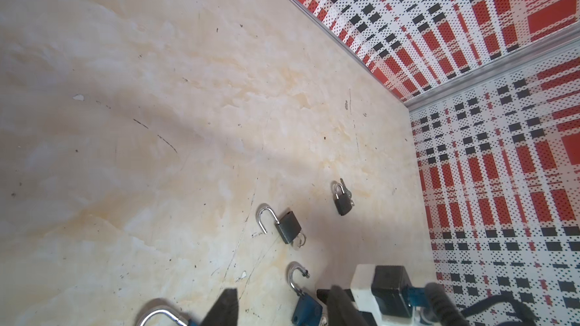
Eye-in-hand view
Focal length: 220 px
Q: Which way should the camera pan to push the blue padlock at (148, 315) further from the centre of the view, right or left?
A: right
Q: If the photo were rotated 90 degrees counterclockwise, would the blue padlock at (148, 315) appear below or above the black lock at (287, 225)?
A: below
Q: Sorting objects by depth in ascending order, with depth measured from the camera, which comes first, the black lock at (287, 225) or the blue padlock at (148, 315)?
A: the blue padlock
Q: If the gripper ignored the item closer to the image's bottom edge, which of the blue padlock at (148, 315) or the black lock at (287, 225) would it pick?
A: the black lock
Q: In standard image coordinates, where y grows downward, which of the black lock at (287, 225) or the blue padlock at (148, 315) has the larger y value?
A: the blue padlock
